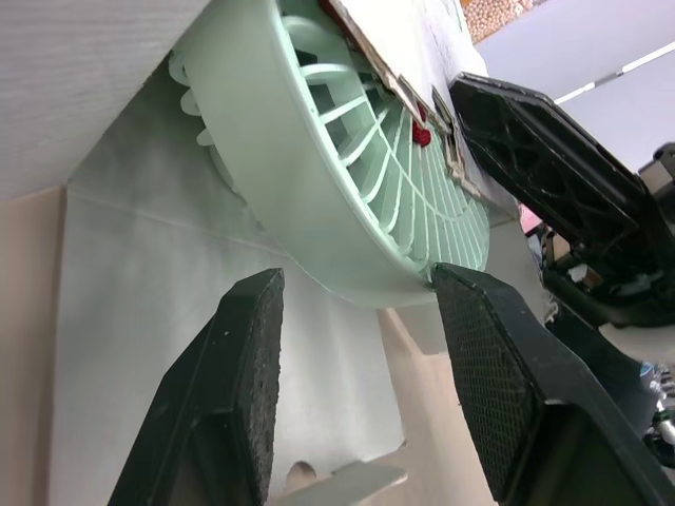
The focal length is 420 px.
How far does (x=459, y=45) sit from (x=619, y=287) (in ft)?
0.368

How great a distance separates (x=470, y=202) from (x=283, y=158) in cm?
8.9

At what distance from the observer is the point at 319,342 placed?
17.1 cm

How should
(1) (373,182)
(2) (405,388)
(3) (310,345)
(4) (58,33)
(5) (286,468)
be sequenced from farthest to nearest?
(2) (405,388) > (3) (310,345) > (5) (286,468) > (1) (373,182) > (4) (58,33)

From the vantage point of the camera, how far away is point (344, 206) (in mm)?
78

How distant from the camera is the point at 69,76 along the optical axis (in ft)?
0.202

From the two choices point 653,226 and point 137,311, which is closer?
point 137,311

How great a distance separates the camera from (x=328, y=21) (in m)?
0.079

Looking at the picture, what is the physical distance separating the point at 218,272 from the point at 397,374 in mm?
119

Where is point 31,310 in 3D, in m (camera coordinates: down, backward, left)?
(0.013, -0.091, 0.068)

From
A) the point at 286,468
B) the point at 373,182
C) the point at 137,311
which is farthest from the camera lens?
the point at 286,468

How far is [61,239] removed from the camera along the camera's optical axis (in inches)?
3.97

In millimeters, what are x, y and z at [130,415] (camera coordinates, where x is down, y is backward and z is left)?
(39, -100, 51)

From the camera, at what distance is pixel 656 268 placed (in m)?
0.138

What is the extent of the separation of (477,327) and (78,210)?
10.0 centimetres

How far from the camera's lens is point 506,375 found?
0.064m

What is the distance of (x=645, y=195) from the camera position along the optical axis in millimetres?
138

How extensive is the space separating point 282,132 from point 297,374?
0.104 metres

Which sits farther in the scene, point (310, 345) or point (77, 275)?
point (310, 345)

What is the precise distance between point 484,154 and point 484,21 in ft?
1.124

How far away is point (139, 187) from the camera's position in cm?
12.2

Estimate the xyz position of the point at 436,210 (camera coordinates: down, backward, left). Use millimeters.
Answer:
(-13, -123, -29)

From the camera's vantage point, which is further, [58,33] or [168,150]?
[168,150]
